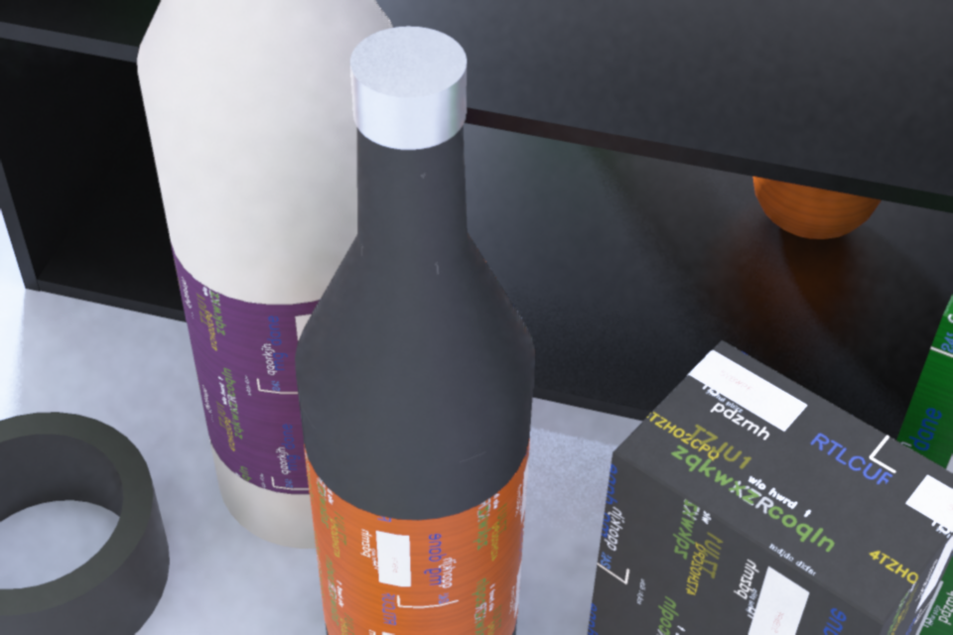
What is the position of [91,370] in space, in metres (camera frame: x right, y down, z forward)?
(-0.185, 0.026, 0.692)

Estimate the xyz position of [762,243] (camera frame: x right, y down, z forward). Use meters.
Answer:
(0.149, -0.038, 0.748)

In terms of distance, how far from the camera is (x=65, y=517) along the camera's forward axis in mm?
634

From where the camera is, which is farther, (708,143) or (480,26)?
(480,26)

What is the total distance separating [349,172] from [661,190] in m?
0.328

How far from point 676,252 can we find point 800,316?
0.072 metres

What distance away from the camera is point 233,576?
61.5 centimetres

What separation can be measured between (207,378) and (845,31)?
11.87 inches

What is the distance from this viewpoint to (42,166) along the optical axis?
70.3 cm

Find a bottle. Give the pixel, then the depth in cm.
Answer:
(415, 374), 41.9 cm

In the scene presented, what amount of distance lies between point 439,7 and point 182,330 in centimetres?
21.4

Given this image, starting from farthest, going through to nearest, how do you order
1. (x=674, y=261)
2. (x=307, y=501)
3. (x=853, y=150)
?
(x=674, y=261)
(x=307, y=501)
(x=853, y=150)

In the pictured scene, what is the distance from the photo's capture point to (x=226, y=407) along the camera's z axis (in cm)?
56.8

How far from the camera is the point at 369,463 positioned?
17.22 inches

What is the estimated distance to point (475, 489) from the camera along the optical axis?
17.80 inches

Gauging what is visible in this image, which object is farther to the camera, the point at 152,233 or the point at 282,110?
the point at 152,233

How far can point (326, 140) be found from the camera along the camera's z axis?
1.519 feet

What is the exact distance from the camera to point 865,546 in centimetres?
43.4
